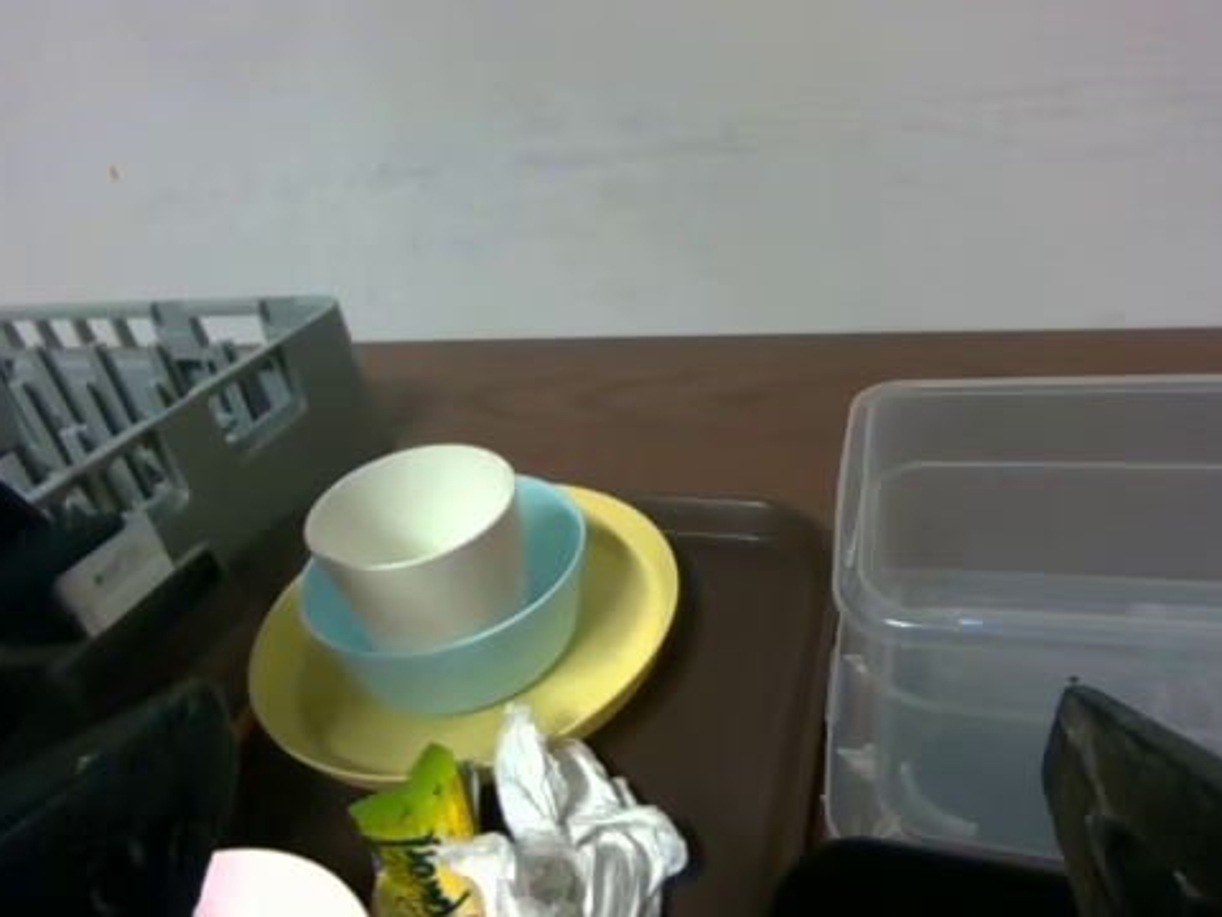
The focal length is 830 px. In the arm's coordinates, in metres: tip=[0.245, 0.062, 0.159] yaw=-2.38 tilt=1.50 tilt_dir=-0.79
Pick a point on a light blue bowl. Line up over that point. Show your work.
Light blue bowl: at (451, 678)
Spot straight below the gripper: below the picture
Offset right in the picture ~ -0.092 m
Offset up in the picture ~ 0.161 m
Picture right, in the arm's axes = (cos(yaw), sin(yaw)) = (cos(-2.38), sin(-2.38)) = (-0.724, -0.690)
Picture up, in the arm's axes = (-sin(yaw), cos(yaw)) = (0.690, -0.724)
Move = offset right * picture right + offset up * picture up = -0.092 * (-0.724, -0.690) + 0.161 * (0.690, -0.724) = (0.178, -0.053) m
Target = tip + move = (0.245, 0.062) + (0.178, -0.053) = (0.423, 0.009) m
Length of the move = sqrt(0.178**2 + (-0.053)**2) = 0.186 m
Already lined up (within 0.02 m)? 0.186 >= 0.02, so no
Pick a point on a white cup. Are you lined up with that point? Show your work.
White cup: at (413, 533)
Spot straight below the gripper: below the picture
Offset right in the picture ~ -0.103 m
Offset up in the picture ~ 0.199 m
Picture right, in the arm's axes = (cos(yaw), sin(yaw)) = (cos(-2.38), sin(-2.38)) = (-0.724, -0.690)
Picture up, in the arm's axes = (-sin(yaw), cos(yaw)) = (0.690, -0.724)
Move = offset right * picture right + offset up * picture up = -0.103 * (-0.724, -0.690) + 0.199 * (0.690, -0.724) = (0.212, -0.073) m
Target = tip + move = (0.245, 0.062) + (0.212, -0.073) = (0.457, -0.011) m
Length of the move = sqrt(0.212**2 + (-0.073)**2) = 0.224 m
Lined up (within 0.02 m)? 0.224 >= 0.02, so no
